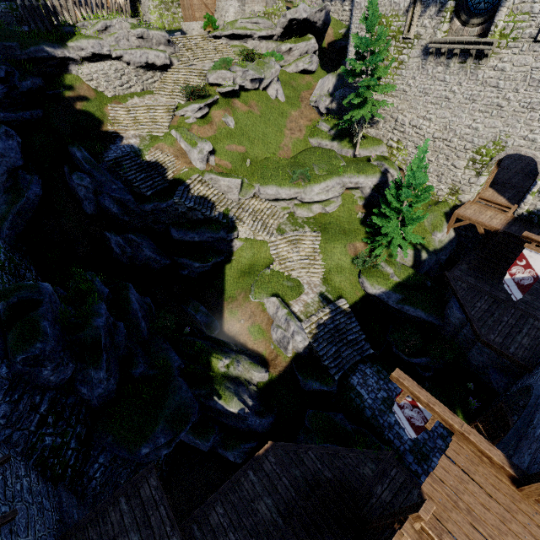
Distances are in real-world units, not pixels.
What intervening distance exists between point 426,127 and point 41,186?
28.6 m

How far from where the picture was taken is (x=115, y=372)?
12.0 meters

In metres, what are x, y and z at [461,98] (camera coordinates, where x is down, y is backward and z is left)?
(-12.51, -19.67, -13.92)

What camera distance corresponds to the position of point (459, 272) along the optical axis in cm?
1906

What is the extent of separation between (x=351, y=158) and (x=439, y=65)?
8511mm

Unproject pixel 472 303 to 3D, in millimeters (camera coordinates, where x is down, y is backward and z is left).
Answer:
(2118, -17156, -12840)

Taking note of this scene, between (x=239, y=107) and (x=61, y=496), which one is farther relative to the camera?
(x=239, y=107)

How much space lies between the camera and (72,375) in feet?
34.9

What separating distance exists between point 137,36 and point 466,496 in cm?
3438

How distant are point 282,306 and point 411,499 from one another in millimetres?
10898

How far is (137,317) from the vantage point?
14.9 meters

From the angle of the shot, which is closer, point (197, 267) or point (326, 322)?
point (326, 322)

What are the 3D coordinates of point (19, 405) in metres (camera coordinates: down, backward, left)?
(4.64, -9.26, 8.58)

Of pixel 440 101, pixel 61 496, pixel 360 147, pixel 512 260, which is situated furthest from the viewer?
pixel 360 147

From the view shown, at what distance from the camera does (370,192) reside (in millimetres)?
22719

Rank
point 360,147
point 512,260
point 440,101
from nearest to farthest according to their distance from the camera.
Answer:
1. point 512,260
2. point 440,101
3. point 360,147

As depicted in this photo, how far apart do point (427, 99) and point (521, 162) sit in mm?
13733

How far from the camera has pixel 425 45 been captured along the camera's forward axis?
19.8 meters

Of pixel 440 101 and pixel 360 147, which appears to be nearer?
pixel 440 101

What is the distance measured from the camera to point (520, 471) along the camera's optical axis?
5980 millimetres

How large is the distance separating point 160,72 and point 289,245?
21.1 m

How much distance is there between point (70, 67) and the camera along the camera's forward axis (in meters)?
21.3

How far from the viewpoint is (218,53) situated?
2866 cm
